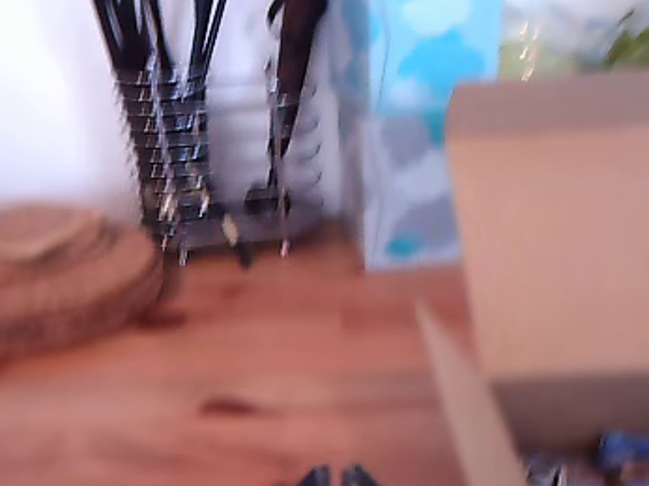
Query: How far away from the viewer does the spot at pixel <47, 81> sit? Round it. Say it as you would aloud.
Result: Twenty-eight inches
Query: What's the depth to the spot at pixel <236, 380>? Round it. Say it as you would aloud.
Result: Twenty inches
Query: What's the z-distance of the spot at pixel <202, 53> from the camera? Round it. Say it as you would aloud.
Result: Twenty-six inches
